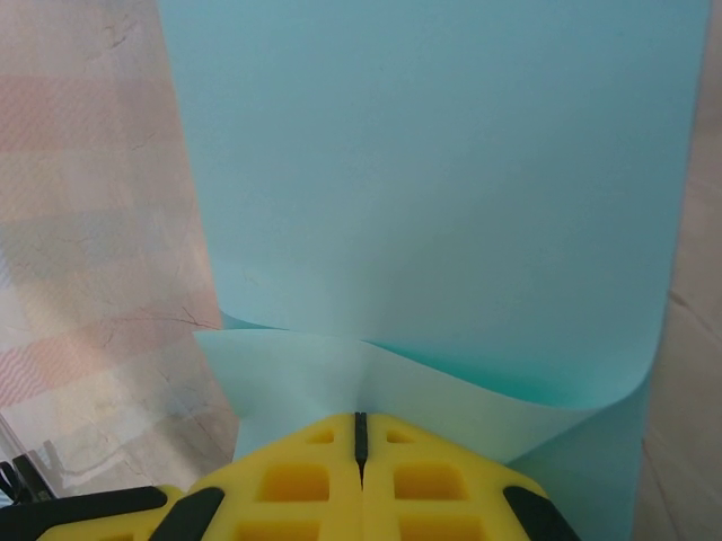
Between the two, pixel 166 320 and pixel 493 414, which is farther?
pixel 166 320

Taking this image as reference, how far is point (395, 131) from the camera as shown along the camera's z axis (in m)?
0.071

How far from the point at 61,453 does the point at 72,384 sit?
4.55 inches

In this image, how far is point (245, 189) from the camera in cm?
10.0

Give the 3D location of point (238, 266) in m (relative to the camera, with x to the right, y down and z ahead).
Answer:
(-0.029, -0.001, 0.109)

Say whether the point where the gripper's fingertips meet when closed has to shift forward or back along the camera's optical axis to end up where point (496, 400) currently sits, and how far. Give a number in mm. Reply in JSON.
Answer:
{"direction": "back", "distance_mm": 22}

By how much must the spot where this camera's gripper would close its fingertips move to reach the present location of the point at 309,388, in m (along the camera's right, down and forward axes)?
(-0.012, -0.008, 0.010)

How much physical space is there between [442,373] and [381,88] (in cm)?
4.9

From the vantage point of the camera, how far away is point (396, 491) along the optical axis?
0.070m

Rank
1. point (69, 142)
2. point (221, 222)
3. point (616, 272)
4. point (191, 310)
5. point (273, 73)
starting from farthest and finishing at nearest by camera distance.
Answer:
point (69, 142) → point (191, 310) → point (221, 222) → point (273, 73) → point (616, 272)

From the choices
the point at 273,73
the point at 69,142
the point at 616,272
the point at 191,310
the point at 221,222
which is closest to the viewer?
the point at 616,272

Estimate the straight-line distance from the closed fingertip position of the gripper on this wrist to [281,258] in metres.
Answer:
0.042

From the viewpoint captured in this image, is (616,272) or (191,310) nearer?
(616,272)

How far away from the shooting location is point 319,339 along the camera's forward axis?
96 millimetres

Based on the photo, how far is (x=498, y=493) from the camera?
61 mm

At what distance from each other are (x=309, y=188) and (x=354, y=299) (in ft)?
0.076

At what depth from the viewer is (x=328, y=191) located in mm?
84

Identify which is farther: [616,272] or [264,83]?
[264,83]

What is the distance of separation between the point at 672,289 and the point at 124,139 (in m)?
0.138

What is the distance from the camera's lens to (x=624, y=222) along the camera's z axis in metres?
0.054

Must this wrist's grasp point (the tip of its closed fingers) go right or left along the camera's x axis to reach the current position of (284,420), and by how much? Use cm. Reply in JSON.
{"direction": "left", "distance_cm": 2.0}

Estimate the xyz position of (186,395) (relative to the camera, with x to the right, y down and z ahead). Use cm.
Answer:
(-5.7, 4.2, 15.0)

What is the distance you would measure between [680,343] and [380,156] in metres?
0.050

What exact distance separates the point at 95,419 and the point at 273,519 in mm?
226

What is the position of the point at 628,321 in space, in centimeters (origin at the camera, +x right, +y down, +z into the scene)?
(3.5, 0.6, 5.6)

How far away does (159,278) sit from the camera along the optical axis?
0.460ft

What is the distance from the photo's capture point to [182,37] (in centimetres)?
10.0
